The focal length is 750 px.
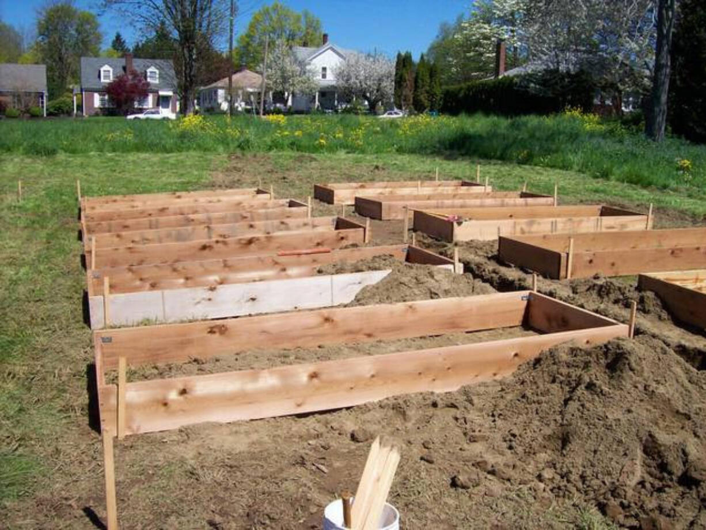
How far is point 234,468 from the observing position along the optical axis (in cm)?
383

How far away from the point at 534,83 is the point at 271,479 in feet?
103

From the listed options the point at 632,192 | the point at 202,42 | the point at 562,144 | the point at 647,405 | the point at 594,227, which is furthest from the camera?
the point at 202,42

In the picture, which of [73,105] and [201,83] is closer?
[201,83]

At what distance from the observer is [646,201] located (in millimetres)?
13438

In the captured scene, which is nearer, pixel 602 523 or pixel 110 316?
pixel 602 523

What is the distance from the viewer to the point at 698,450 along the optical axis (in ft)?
12.4

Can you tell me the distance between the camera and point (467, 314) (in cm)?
609

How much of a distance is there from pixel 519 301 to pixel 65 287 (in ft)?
14.8

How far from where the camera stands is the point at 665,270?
26.8 ft

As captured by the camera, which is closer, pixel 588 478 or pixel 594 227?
pixel 588 478

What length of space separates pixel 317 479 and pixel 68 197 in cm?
1136

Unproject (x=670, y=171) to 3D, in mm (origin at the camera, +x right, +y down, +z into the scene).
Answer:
(6604, -1949, 15688)

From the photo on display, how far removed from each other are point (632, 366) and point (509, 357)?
0.81m

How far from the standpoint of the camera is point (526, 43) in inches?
1464

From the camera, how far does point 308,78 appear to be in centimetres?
7119

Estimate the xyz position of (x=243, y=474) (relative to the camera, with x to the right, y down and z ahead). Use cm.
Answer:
(-55, 105, 376)

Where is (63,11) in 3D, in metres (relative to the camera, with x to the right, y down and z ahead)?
(-28.61, -24.97, 74.31)

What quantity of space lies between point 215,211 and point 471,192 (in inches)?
195

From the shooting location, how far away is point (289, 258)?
7.56 m

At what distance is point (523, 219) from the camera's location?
10117 millimetres

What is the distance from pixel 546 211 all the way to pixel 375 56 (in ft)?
200

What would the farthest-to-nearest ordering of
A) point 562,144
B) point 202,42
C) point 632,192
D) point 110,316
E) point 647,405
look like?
point 202,42, point 562,144, point 632,192, point 110,316, point 647,405
